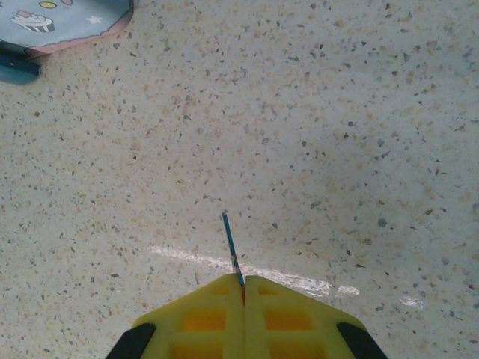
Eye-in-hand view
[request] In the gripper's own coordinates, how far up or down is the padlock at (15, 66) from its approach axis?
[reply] 5.9 cm up
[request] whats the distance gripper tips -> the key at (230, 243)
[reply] 5.4 cm
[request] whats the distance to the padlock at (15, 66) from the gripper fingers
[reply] 17.9 cm
